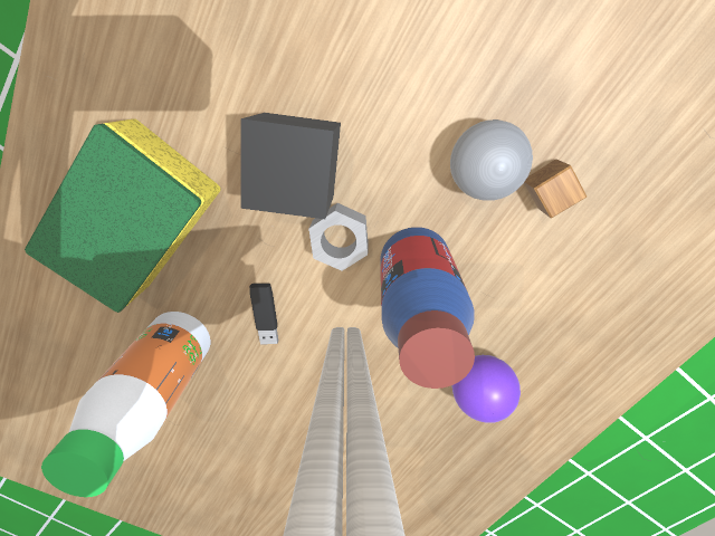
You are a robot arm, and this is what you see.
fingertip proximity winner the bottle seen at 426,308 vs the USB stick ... the bottle
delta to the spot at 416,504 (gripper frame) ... right by 0.057m; down by 0.271m; forward by 0.113m
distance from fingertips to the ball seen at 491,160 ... 0.117m
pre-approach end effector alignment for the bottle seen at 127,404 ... left by 0.112m; down by 0.083m
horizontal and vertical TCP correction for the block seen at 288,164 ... left by 0.027m; up by 0.028m
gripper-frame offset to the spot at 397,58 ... right by 0.026m; up by 0.072m; forward by 0.135m
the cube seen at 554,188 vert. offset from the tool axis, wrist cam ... up by 0.012m
